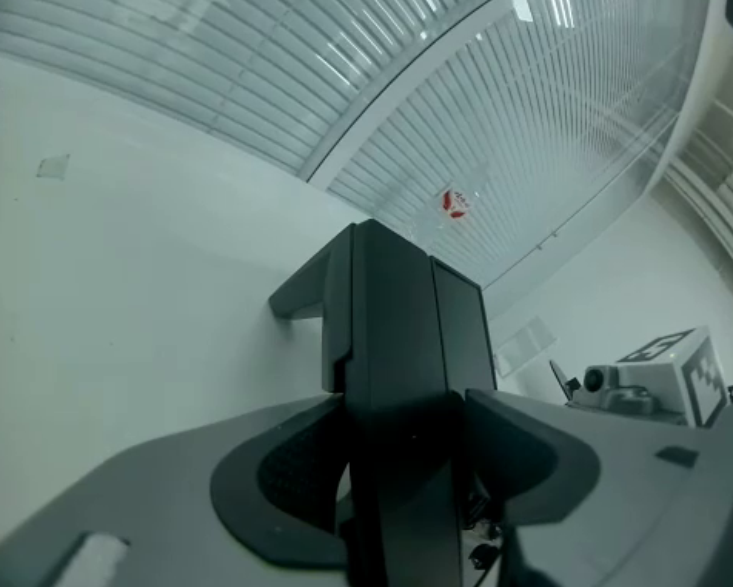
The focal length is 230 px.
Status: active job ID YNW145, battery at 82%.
### Does the spot near x=401, y=396 or the spot at x=473, y=80 sit farther from the camera?
spot at x=473, y=80

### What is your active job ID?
The active job ID is YNW145.

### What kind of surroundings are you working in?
I'm in an indoor space with plain white surfaces and a ribbed, slatted panel behind them.

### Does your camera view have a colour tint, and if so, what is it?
Yes, a cool greenish tint.

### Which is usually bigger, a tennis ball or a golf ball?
A tennis ball is bigger than a golf ball.

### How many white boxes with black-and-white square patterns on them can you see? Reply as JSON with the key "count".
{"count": 1}

### Give the 3D distance separating the spot near x=401, y=396 and the spot at x=447, y=405. Use cm. Round it.
3

